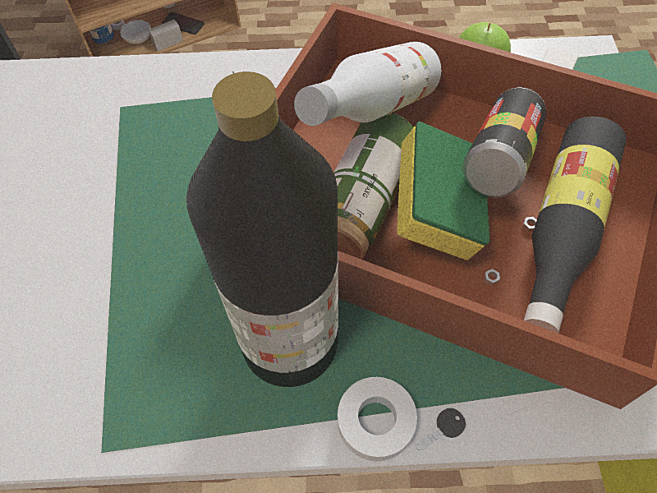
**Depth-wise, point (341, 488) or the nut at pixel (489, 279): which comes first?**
nut at pixel (489, 279)

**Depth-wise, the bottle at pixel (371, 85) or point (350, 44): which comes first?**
bottle at pixel (371, 85)

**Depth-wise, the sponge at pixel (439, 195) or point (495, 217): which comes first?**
sponge at pixel (439, 195)

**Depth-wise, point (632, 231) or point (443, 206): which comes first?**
point (443, 206)

